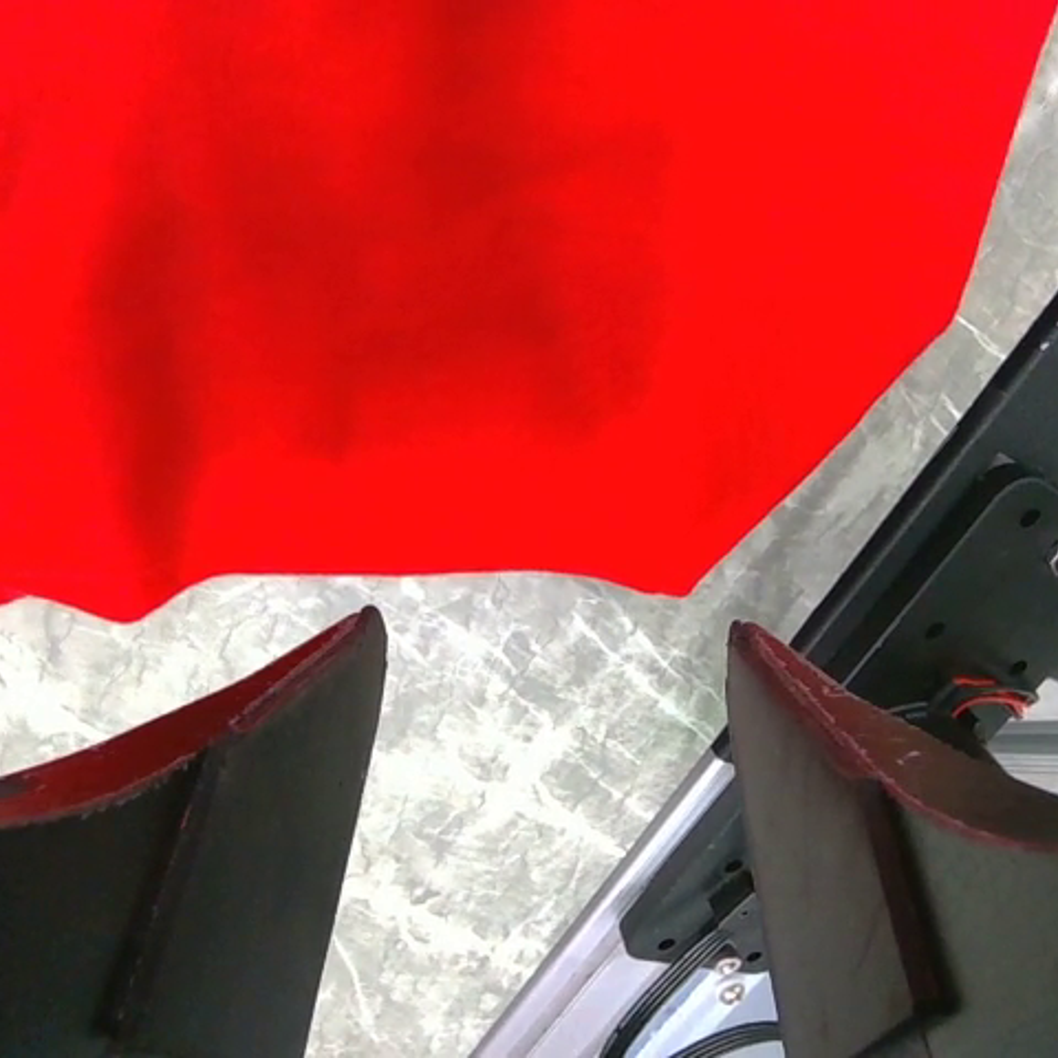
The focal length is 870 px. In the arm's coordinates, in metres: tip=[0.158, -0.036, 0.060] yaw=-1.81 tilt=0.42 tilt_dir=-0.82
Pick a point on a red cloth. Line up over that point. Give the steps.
Red cloth: pixel (270, 285)
Where the gripper would land: (506, 494)
Gap right in the image ≈ -0.043 m
Gap up in the image ≈ 0.049 m
Image right, in the arm's axes = (cos(yaw), sin(yaw)) = (cos(-1.81), sin(-1.81)) = (-0.237, -0.972)
Image up, in the arm's axes = (-sin(yaw), cos(yaw)) = (0.972, -0.237)
Move = gap right × image right + gap up × image up = -0.043 × (-0.237, -0.972) + 0.049 × (0.972, -0.237) = (0.058, 0.030) m
Goal = tip + move = (0.158, -0.036) + (0.058, 0.030) = (0.216, -0.006) m
Length of the move = √(0.058² + 0.030²) = 0.065 m
Lined up before moving (within 0.02 m)? 0.065 ≥ 0.02, so no
